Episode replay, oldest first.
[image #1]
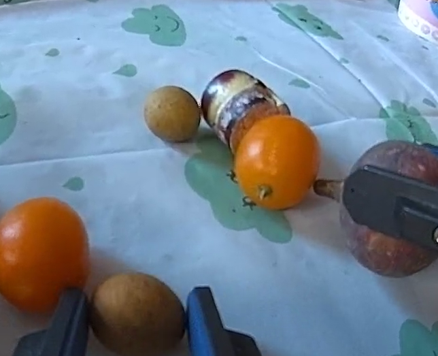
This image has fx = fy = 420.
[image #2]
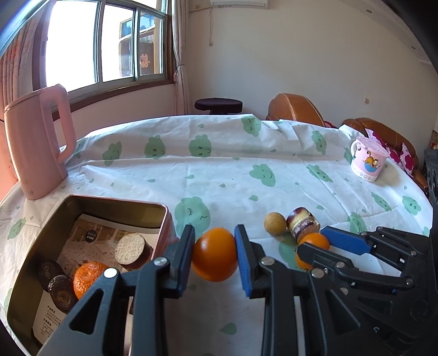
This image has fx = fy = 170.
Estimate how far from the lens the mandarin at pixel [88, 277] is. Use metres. I'd say 0.09 m.
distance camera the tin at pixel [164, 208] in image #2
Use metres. Approximately 0.15 m.
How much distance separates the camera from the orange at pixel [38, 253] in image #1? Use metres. The camera is 0.11 m from the orange at pixel [38, 253] in image #1.
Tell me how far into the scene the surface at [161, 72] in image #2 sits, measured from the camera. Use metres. The surface at [161, 72] in image #2 sits about 1.71 m away.
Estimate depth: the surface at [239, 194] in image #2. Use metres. It's about 0.23 m away.
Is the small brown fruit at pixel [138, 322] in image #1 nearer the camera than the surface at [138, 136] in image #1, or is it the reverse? The nearer one is the small brown fruit at pixel [138, 322] in image #1.
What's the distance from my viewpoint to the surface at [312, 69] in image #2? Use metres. The depth is 1.60 m.
